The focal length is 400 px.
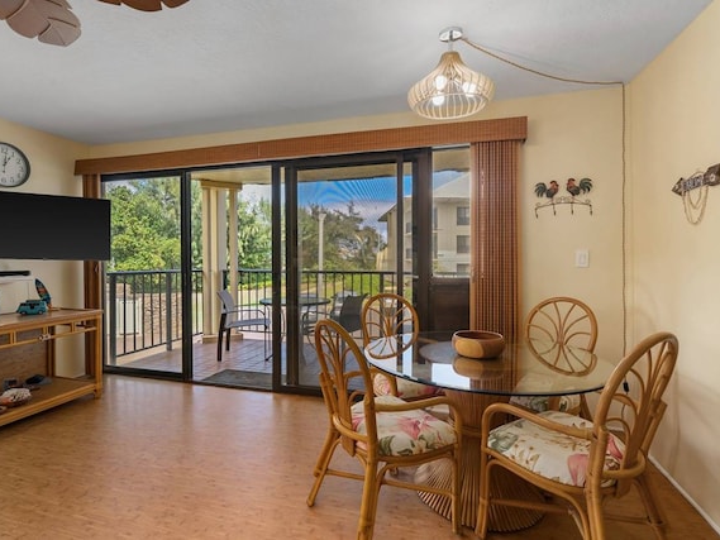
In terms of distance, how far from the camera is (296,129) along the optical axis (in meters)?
3.29

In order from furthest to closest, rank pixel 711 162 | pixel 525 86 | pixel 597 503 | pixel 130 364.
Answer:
pixel 130 364
pixel 525 86
pixel 711 162
pixel 597 503

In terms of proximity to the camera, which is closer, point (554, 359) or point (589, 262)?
point (554, 359)

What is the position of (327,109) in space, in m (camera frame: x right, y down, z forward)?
(-0.25, -1.19, 2.99)

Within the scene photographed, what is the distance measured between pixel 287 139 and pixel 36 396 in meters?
2.70

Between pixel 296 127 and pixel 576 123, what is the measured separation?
6.76 feet

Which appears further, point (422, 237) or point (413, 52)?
point (422, 237)

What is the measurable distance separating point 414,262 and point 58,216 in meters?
2.86

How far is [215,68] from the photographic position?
2347mm

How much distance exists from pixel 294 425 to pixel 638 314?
2.34 meters

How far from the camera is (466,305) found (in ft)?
9.81

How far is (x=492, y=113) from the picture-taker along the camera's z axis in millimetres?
2852

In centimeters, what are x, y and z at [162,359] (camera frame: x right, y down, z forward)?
(-210, 95, 426)

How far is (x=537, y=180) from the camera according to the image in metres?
2.79

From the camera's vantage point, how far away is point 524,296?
2838mm

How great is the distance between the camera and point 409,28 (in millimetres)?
1950

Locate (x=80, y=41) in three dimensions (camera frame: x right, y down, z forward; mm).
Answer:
(-1428, -1169, 2041)

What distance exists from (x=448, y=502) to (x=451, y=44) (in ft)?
7.35

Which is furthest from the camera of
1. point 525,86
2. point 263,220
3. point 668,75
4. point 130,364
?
point 263,220

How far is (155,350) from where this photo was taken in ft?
14.7

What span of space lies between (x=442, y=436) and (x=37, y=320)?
9.35 ft

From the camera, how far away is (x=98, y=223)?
3.42m

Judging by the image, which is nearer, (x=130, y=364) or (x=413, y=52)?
(x=413, y=52)
